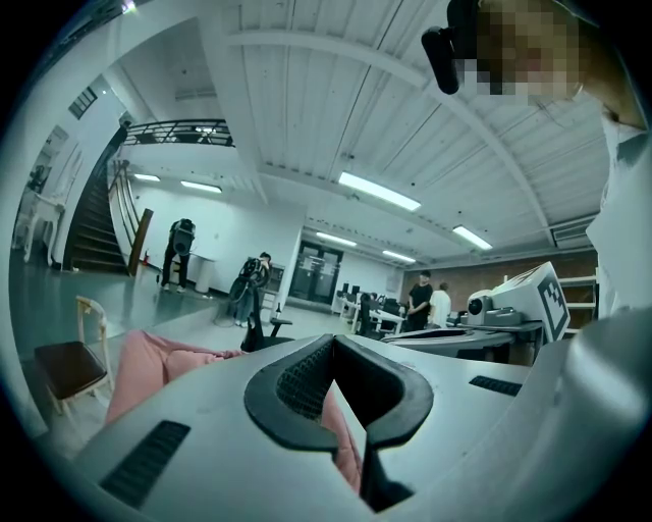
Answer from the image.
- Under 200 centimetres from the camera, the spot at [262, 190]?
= no
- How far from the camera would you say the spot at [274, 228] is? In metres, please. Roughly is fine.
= 3.40
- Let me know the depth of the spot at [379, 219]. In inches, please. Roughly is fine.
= 132
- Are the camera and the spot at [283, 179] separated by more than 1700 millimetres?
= yes
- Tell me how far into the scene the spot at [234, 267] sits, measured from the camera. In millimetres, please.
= 3056
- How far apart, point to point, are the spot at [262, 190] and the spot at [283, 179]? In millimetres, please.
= 677
